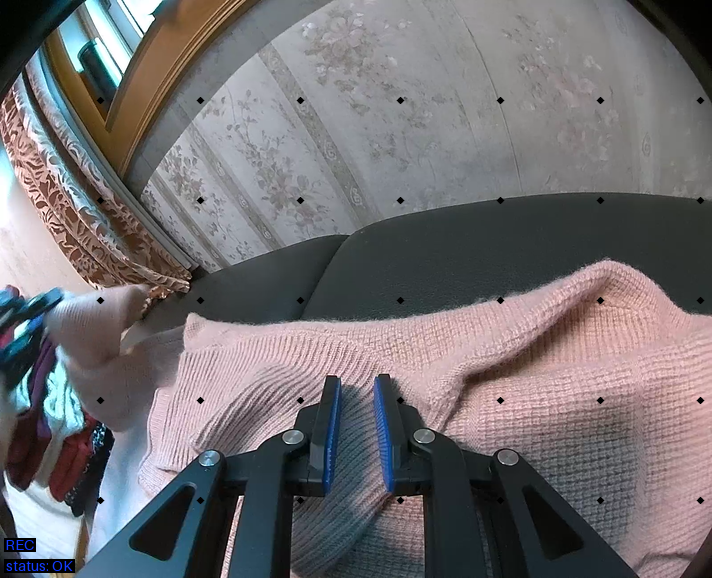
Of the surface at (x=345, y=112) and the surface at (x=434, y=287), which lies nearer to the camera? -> the surface at (x=434, y=287)
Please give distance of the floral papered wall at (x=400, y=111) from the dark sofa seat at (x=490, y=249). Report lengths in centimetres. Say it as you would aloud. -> sixteen centimetres
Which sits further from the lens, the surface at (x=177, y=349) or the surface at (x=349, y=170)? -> the surface at (x=349, y=170)
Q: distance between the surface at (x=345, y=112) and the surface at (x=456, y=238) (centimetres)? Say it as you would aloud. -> seventeen centimetres
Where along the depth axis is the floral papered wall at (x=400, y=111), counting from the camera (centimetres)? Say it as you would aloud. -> twenty-one centimetres
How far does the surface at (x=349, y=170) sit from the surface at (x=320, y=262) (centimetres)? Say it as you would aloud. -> eleven centimetres
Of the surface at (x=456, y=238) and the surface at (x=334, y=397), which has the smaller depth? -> the surface at (x=334, y=397)
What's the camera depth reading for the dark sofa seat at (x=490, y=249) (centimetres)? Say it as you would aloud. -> eighteen centimetres
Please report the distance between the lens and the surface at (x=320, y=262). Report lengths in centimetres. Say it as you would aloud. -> twenty-eight centimetres
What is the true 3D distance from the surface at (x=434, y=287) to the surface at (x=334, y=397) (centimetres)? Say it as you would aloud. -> eleven centimetres
